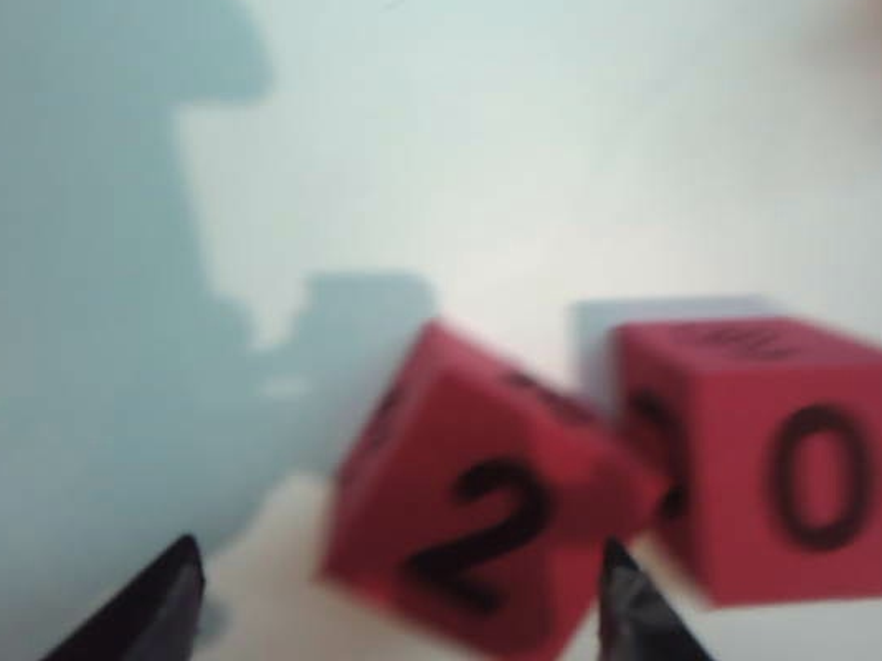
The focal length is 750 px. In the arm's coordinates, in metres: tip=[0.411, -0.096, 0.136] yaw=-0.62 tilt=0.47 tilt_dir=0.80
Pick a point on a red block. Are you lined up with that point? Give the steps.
Red block: pixel (785, 425)
Where the gripper would land: (402, 456)
Offset right in the image ~ 0.075 m
Offset up in the image ~ 0.007 m
Image right, in the arm's axes = (cos(yaw), sin(yaw)) = (cos(-0.62), sin(-0.62)) = (0.814, -0.581)
Image up, in the arm's axes = (-sin(yaw), cos(yaw)) = (0.581, 0.814)
Move = offset right * image right + offset up * image up = 0.075 * (0.814, -0.581) + 0.007 * (0.581, 0.814) = (0.065, -0.038) m
Goal = tip + move = (0.411, -0.096) + (0.065, -0.038) = (0.476, -0.134) m
Length of the move = sqrt(0.065**2 + (-0.038)**2) = 0.075 m
Lined up (within 0.02 m)? 0.075 >= 0.02, so no
